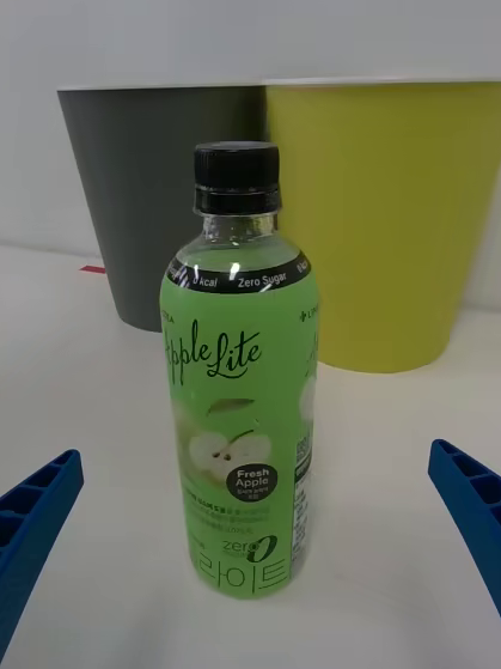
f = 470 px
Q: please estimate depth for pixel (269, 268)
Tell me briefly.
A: Its depth is about 164 mm.
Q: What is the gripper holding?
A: Nothing; its jaws are open
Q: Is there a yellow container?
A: Yes, there is a yellow container at the back right.
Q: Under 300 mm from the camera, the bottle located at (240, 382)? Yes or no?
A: yes
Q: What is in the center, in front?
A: A green Apple Lite drink bottle
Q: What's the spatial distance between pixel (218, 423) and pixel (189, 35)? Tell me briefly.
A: About 493 mm, straight-line.
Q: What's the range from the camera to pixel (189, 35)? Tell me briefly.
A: Roughly 509 mm from the viewpoint.
